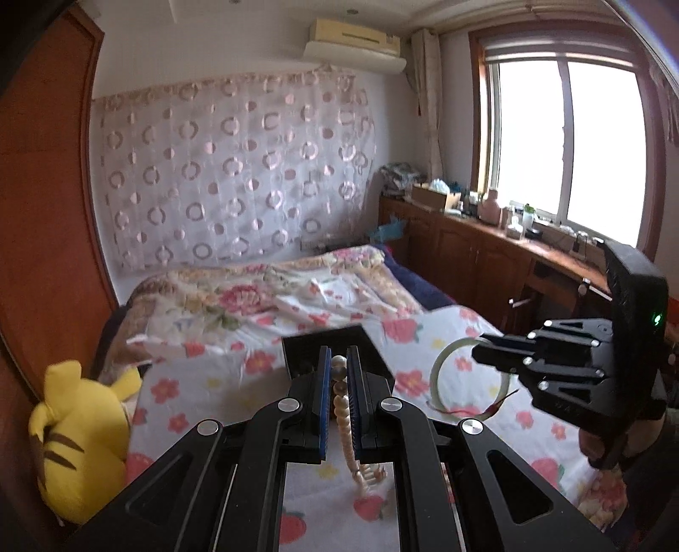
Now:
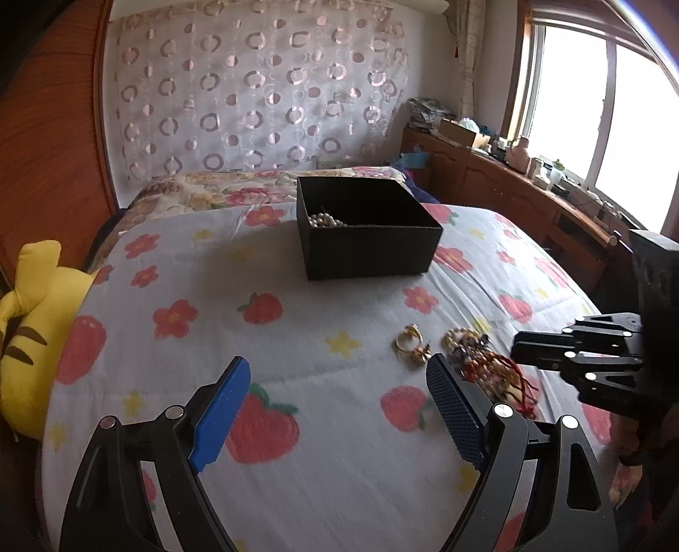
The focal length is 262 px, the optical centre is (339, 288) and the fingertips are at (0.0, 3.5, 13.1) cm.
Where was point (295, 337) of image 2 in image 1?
[296, 470]
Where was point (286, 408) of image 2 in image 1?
[296, 513]
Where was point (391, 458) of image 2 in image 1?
[361, 535]
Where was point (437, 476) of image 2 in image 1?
[392, 543]
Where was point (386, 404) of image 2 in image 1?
[357, 507]
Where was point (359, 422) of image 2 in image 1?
[340, 518]
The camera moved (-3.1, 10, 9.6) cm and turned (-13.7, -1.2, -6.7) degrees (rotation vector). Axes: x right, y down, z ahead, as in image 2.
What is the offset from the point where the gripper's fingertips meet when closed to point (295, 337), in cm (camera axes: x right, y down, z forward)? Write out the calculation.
Same point in image 1: (296, 470)
Lens distortion: too large to triangulate
Depth ≈ 19.0 cm
Right of the camera = (x - centre x) * depth / focal length = (295 - 339) * 19.0 / 262 = -3.2 cm
Down from the camera = (y - centre y) * depth / focal length = (337 - 288) * 19.0 / 262 = 3.6 cm
Offset = (right, down, depth) - fingertips = (-3.2, 3.6, 19.0) - (0.0, 3.5, 13.1) = (-3.2, 0.1, 5.9) cm
Between the fingers? no
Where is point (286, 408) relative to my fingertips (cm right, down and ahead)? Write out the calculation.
Same point in image 1: (296, 513)
Lens distortion: too large to triangulate
Depth ≈ 14.8 cm
Right of the camera ≈ -3.3 cm
Down from the camera ≈ 7.4 cm
Offset = (right, down, depth) - fingertips = (-3.3, 7.4, 14.8) - (0.0, 3.5, 13.1) = (-3.3, 3.9, 1.7) cm
Between the fingers? no
